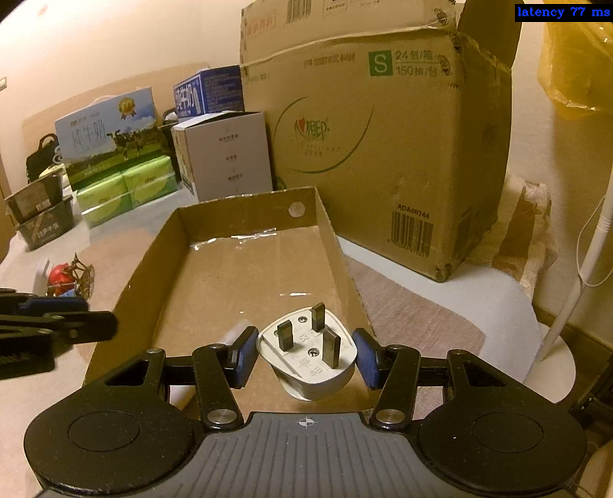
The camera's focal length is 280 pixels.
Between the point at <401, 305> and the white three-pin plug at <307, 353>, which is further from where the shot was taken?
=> point at <401, 305>
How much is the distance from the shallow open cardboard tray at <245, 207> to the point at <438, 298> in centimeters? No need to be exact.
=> 29
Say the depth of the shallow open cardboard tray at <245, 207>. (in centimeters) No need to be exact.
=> 40
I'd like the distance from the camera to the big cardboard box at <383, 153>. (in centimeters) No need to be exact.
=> 29
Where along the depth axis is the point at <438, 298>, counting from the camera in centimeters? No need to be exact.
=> 29
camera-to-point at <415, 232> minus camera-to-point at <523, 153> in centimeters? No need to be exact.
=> -28
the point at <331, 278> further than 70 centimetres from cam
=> No
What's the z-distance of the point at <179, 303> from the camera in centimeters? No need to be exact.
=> 31
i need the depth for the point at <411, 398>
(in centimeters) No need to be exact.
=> 6
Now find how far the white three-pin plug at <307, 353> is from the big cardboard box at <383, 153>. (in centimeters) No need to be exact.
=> 24
